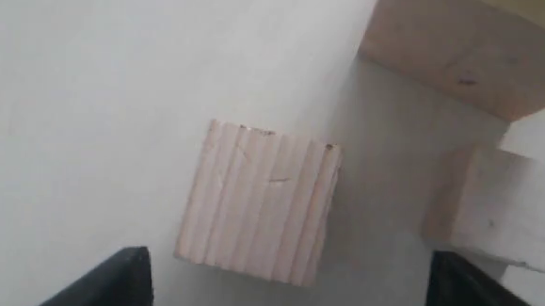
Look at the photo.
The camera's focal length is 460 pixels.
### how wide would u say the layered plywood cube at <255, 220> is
~4.7 cm

